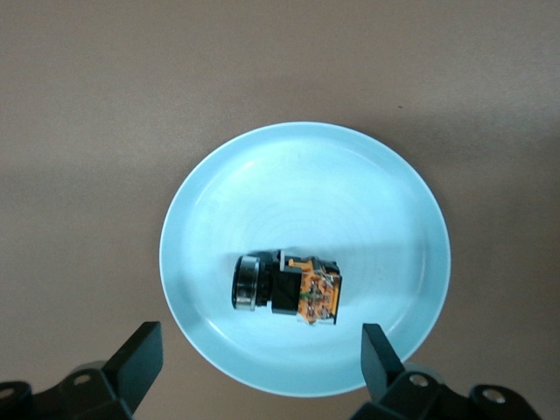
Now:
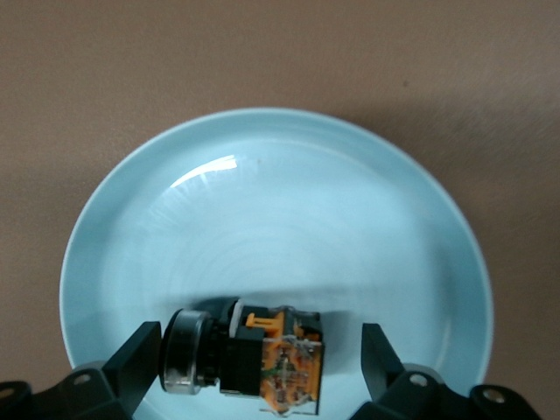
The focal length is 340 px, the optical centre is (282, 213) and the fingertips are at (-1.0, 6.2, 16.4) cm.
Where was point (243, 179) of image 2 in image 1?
[287, 167]
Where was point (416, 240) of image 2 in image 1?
[404, 213]
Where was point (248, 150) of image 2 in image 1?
[292, 148]
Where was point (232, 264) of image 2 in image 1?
[277, 226]
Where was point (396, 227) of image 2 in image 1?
[391, 203]
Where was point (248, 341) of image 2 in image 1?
[292, 274]
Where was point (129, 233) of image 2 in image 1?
[204, 203]
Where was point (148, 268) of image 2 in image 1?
[216, 228]
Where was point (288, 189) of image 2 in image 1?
[317, 175]
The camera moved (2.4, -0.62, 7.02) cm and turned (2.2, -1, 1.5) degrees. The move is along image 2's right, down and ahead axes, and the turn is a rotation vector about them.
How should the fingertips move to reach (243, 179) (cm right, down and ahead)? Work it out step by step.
In image 1: (287, 167)
Lens distortion: small
Corrected for the turn = (287, 167) rotated by (-2.2, 1, -1.5) degrees = (292, 180)
Shift in x = 292 - 243 = 49 px
Pixels from centre = 292 - 282 = 10 px
Depth = (focal length * move right - pixels from centre * move ahead) / shift = (340 * 2.4 - 10 * 7.02) / 49 = (816 - 70.2) / 49 = 745.8 / 49 = 15.2 cm
Right of the camera = (x - centre x) * depth / focal length = (243 - 282) * 15.2 / 340 = -1.7 cm
Down from the camera = (y - centre y) * depth / focal length = (179 - 213) * 15.2 / 340 = -1.5 cm
From the fingertips = (right, down, depth) - fingertips = (-1.7, -1.5, 15.2) - (-1.0, 6.2, 16.4) = (-0.7, -7.7, -1.2) cm
Between the fingers? no
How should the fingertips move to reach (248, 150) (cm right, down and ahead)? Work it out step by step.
In image 1: (292, 148)
Lens distortion: small
Corrected for the turn = (292, 148) rotated by (-2.2, 1, -1.5) degrees = (296, 161)
Shift in x = 296 - 248 = 48 px
Pixels from centre = 296 - 282 = 14 px
Depth = (focal length * move right - pixels from centre * move ahead) / shift = (340 * 2.4 - 14 * 7.02) / 48 = (816 - 98.28) / 48 = 717.72 / 48 = 15.0 cm
Right of the camera = (x - centre x) * depth / focal length = (248 - 282) * 15.0 / 340 = -1.5 cm
Down from the camera = (y - centre y) * depth / focal length = (150 - 213) * 15.0 / 340 = -2.8 cm
From the fingertips = (right, down, depth) - fingertips = (-1.5, -2.8, 15.0) - (-1.0, 6.2, 16.4) = (-0.5, -9.0, -1.4) cm
Between the fingers? no
